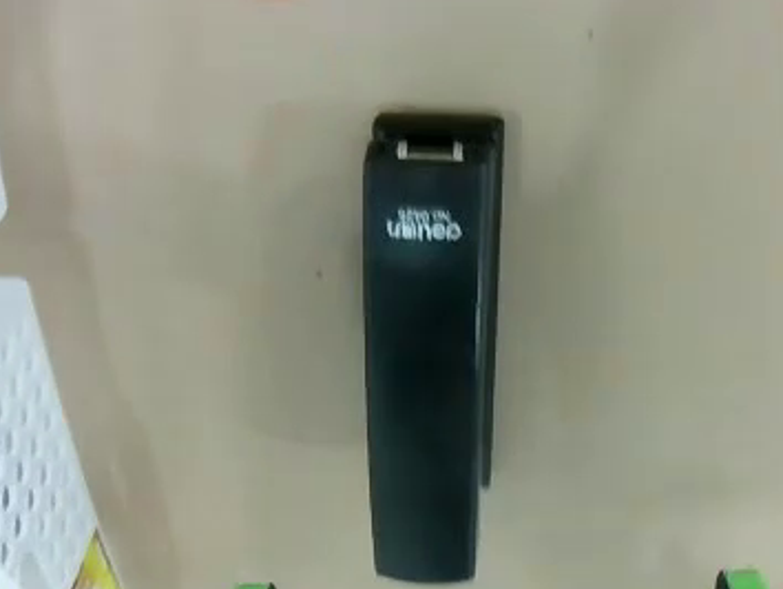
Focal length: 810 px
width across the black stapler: 29 millimeters
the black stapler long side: 120 millimeters
